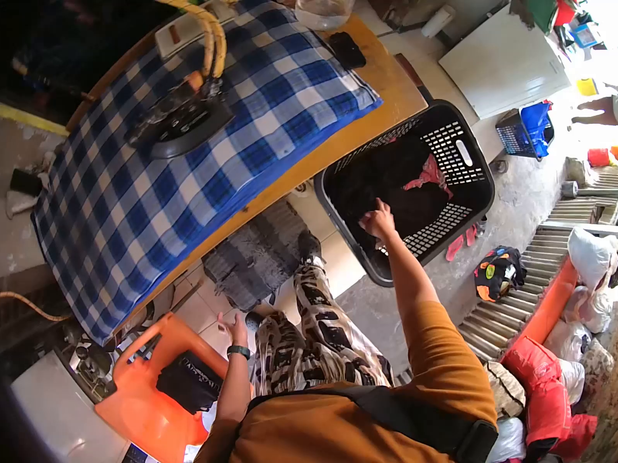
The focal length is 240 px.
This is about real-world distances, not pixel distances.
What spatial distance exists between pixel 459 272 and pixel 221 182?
1.464 m

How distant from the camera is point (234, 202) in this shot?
451mm

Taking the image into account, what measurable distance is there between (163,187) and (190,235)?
118 millimetres

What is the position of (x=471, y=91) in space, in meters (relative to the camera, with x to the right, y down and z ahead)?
(1.033, -0.924, 1.086)

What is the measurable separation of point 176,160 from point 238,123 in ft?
0.490

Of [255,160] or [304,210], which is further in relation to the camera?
[304,210]

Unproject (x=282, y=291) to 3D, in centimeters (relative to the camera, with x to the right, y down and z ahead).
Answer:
(-14.2, 31.3, 121.1)

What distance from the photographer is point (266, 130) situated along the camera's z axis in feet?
1.411

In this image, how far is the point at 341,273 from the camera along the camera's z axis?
1229 millimetres

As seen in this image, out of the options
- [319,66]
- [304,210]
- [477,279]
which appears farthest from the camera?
[477,279]

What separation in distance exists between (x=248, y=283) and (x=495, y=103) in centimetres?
186.7

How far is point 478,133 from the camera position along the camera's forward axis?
3.873ft

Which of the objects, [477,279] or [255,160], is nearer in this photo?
[255,160]

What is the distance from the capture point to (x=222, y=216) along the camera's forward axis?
0.452 m

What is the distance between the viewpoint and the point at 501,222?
128.2 centimetres

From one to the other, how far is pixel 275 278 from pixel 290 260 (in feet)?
0.388

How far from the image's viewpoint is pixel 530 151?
1037 millimetres

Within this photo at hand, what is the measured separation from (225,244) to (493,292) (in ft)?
5.173

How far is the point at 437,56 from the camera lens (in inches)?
43.04

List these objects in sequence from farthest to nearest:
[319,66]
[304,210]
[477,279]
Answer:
[477,279] > [304,210] > [319,66]

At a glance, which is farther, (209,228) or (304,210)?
(304,210)

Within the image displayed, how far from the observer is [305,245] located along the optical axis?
1.140 metres

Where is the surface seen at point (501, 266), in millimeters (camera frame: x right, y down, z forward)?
(1211, 242, 1146)
